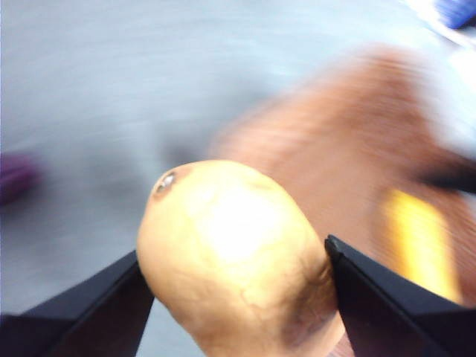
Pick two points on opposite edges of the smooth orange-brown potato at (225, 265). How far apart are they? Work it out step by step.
Physical size: about 5.7 cm
Opposite edges: (147, 282), (322, 245)
Size in the image = sqrt((322 - 147)^2 + (282 - 245)^2) = 179 px
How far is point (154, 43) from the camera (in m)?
0.436
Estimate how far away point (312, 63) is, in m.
0.555
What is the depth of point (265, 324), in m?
0.096
